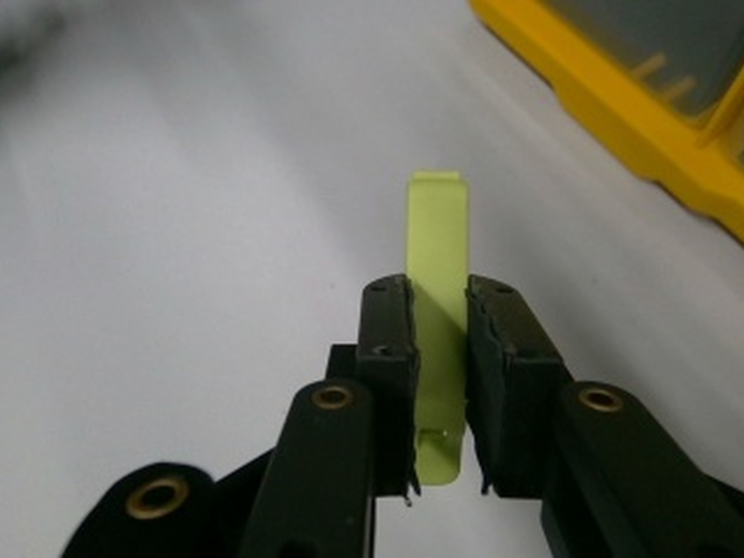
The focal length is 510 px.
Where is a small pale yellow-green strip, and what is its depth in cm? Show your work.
Location: (438, 191)
Edge pixels: (438, 173), (438, 484)
Apparent size = 484 - 173 = 311 px
True size ≈ 5.5 cm
Depth = focal length × true size / apparent size = 510 × 5.5 / 311 = 9.0 cm
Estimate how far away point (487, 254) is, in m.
0.206
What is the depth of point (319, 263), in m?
0.218
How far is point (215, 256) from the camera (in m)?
0.229
